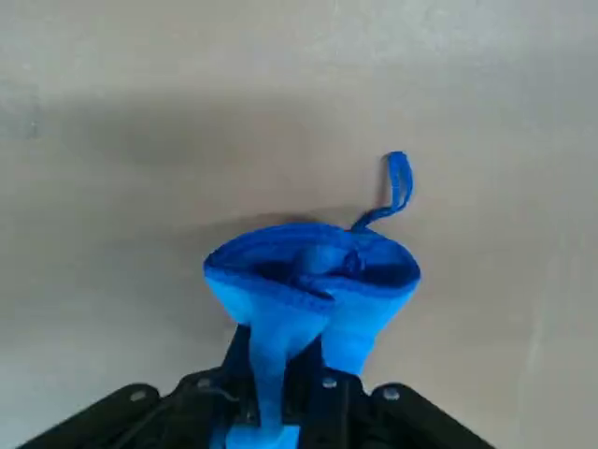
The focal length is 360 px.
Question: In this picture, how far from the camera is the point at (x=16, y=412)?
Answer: about 23.2 centimeters

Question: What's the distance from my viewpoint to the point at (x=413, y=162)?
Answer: about 17.9 centimeters

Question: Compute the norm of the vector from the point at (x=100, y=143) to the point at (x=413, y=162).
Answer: about 15.1 centimeters

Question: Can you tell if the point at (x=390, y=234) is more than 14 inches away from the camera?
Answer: no

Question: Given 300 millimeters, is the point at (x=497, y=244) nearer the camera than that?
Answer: yes

